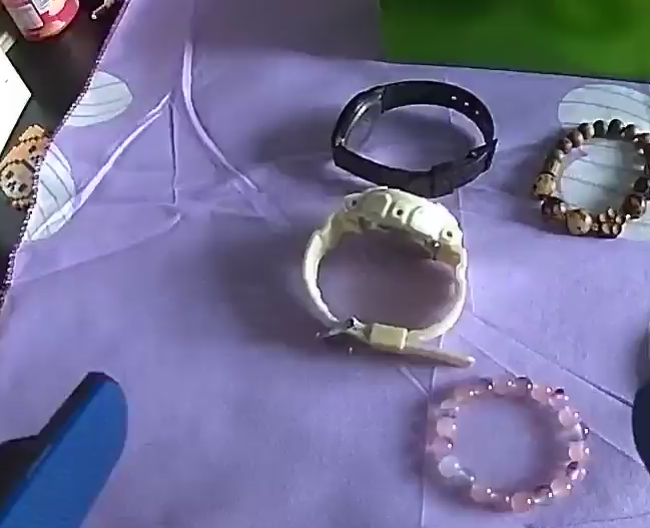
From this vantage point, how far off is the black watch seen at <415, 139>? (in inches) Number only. 11
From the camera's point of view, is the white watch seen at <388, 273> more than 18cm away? yes
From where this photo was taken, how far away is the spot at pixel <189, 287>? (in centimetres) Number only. 27
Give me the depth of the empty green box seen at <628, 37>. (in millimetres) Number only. 260
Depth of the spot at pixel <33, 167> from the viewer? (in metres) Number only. 0.33
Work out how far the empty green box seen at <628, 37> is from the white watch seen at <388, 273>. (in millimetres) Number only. 165
